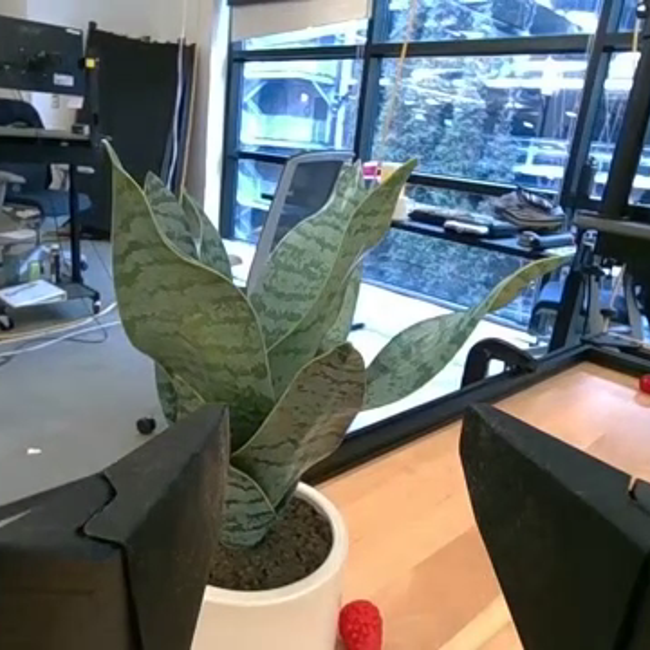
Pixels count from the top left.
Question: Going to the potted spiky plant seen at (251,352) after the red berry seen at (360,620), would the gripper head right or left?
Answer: left

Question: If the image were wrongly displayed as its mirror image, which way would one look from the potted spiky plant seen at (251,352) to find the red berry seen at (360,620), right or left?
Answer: left

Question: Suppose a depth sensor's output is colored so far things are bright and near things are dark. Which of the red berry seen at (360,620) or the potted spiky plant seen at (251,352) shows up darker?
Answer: the potted spiky plant

